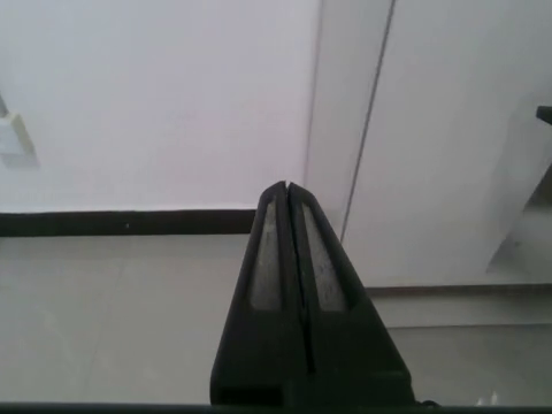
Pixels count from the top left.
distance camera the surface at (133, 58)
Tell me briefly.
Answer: Approximately 49.1 centimetres.
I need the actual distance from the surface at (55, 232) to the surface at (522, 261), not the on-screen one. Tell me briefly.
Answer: Straight line: 75.8 centimetres.
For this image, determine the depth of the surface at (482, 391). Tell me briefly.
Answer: Roughly 54.4 centimetres from the viewpoint.
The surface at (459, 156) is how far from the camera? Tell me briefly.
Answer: 37.7 centimetres.
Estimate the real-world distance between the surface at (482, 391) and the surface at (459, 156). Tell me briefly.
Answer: Roughly 37.4 centimetres in a straight line.
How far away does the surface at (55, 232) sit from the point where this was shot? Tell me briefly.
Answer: 64.2 centimetres.
